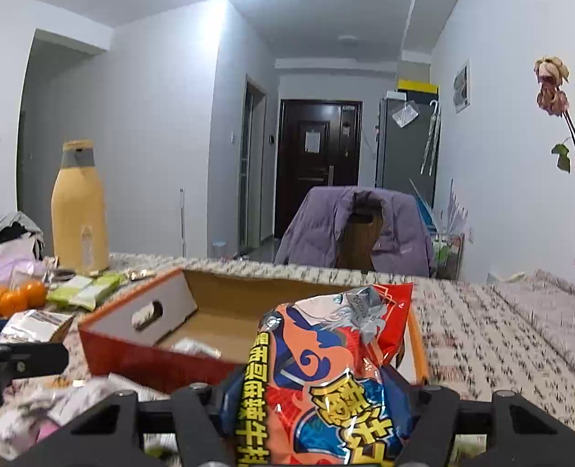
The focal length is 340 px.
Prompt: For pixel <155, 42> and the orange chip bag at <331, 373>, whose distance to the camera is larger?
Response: pixel <155, 42>

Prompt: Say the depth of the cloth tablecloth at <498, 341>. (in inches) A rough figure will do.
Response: 16 inches

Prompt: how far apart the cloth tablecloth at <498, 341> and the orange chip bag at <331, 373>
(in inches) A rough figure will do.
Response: 17 inches

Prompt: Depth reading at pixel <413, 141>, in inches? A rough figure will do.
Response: 114 inches

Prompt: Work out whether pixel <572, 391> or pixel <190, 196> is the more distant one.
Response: pixel <190, 196>

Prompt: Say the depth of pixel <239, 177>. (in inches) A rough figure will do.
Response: 144 inches

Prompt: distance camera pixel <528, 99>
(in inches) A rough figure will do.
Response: 42 inches

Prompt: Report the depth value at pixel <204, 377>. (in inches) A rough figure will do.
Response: 10 inches

